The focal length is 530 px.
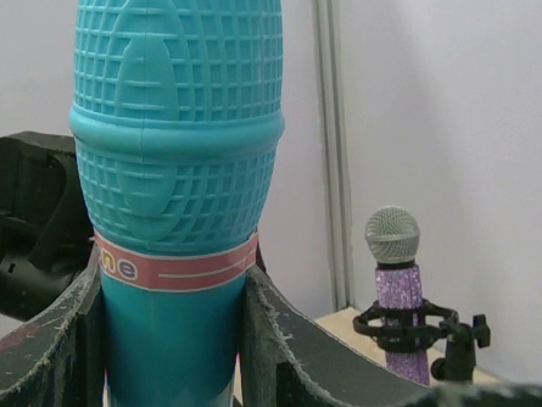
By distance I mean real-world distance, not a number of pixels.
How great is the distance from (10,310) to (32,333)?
0.248m

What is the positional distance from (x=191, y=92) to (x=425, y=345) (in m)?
0.475

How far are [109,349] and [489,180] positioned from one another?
69.1 cm

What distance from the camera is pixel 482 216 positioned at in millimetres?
749

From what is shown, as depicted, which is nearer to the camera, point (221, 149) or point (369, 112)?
point (221, 149)

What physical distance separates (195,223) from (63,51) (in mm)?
687

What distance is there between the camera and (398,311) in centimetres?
51.8

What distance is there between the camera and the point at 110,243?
109mm

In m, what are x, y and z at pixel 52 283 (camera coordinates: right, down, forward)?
(-0.129, 0.047, 0.296)

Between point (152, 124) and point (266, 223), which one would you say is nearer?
point (152, 124)

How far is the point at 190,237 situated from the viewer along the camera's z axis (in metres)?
0.105

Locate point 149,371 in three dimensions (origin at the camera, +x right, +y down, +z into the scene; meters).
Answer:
(-0.028, 0.038, 0.116)

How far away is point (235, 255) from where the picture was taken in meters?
0.115

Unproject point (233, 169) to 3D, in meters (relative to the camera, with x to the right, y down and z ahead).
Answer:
(-0.008, -0.006, 0.103)

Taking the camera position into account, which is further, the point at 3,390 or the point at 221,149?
the point at 221,149

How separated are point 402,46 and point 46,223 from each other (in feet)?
2.130

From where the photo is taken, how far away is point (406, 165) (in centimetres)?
84.5

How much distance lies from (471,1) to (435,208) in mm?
285

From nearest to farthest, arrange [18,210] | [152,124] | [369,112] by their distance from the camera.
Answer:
1. [152,124]
2. [18,210]
3. [369,112]

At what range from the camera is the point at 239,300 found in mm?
123

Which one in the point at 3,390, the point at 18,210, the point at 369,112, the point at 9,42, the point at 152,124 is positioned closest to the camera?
the point at 3,390

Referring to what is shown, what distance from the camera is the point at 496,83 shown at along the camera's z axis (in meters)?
0.694

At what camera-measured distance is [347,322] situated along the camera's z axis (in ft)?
3.025
